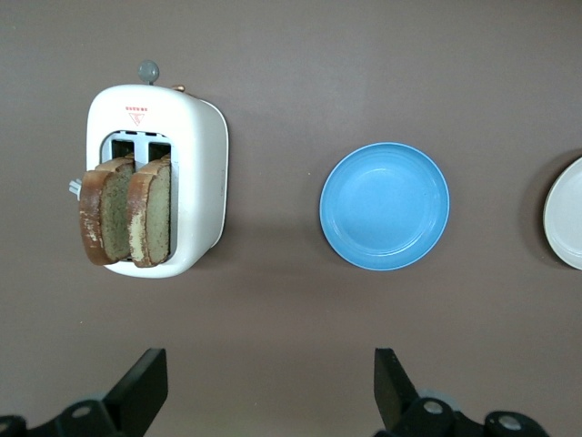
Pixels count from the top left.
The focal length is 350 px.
I want to add a text label beside the white toaster at x=195, y=182 on its side facing the gripper. Should it go to the left or right of the white toaster at x=195, y=182?
Right.
If this image were spun half a turn, would the gripper appear left of the white toaster at x=195, y=182?
Yes.
